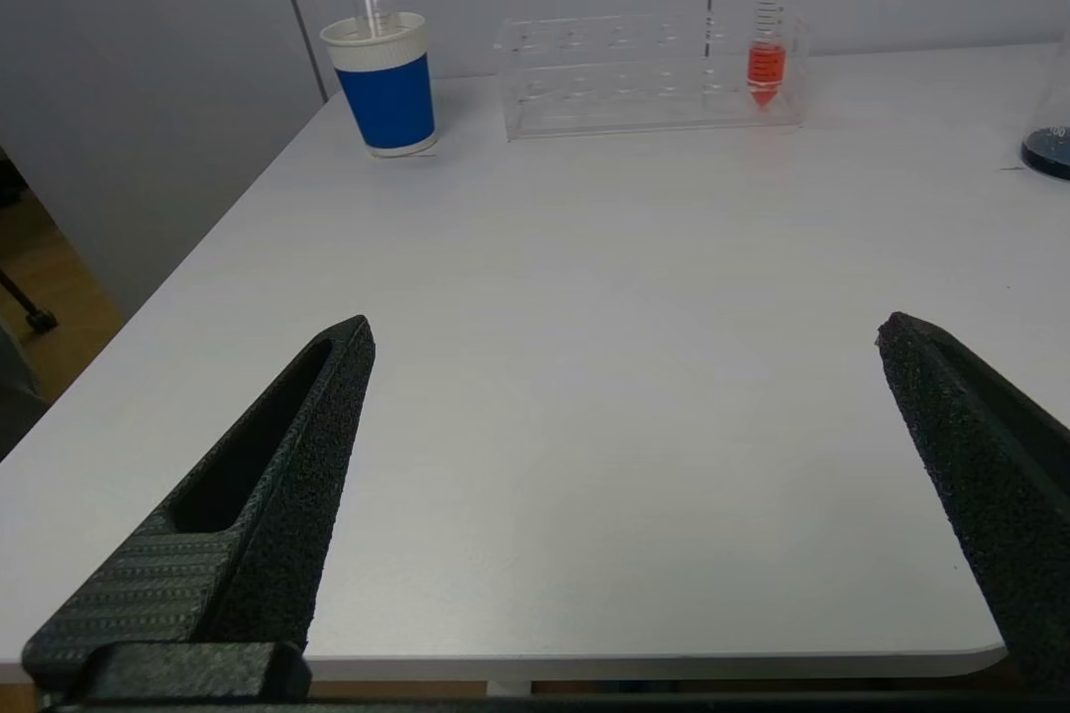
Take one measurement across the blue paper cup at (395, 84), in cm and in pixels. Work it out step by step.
Real size ~ 6.5 cm
Edge pixels: (344, 91), (429, 80)
Size in pixels = sqrt((429 - 344)**2 + (91 - 80)**2) = 86 px
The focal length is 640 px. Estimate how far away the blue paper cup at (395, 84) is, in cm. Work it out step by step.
Depth = focal length * real size / size in pixels = 640 * 6.5 / 86 = 48.4 cm
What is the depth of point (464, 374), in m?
0.313
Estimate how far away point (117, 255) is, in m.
0.912
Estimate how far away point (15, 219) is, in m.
2.069
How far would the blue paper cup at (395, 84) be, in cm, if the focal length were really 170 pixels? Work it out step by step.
Depth = focal length * real size / size in pixels = 170 * 6.5 / 86 = 12.8 cm
